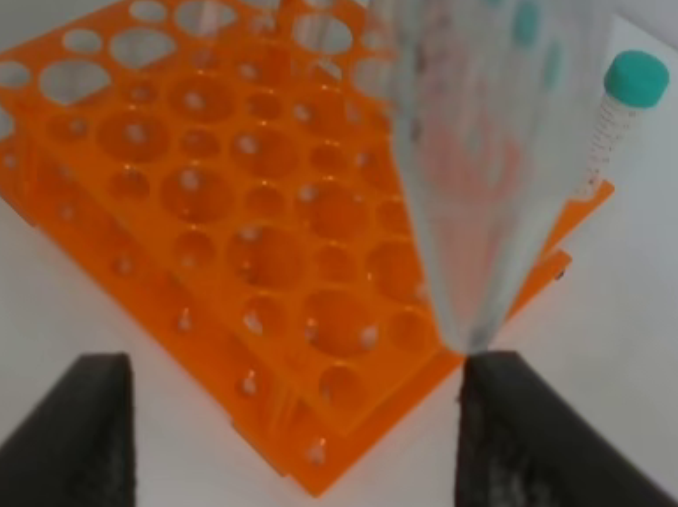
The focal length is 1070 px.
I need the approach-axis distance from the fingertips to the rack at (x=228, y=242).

24.9 cm

